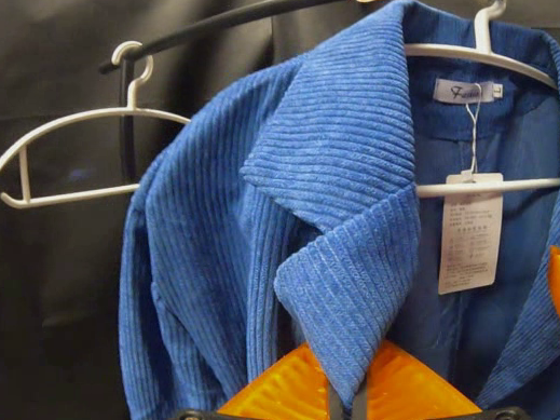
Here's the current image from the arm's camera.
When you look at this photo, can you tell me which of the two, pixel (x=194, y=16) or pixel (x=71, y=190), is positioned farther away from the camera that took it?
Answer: pixel (x=194, y=16)
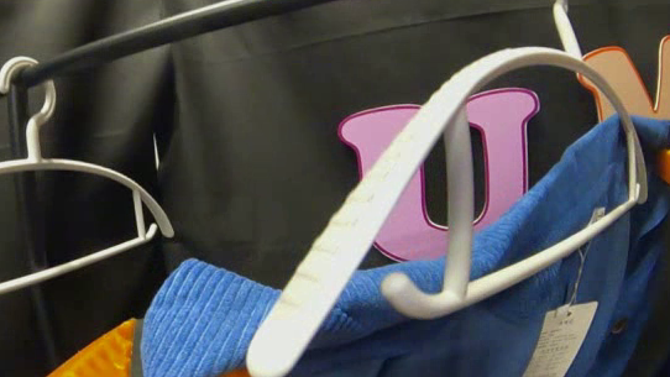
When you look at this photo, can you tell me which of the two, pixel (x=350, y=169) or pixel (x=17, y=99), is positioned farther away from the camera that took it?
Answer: pixel (x=350, y=169)
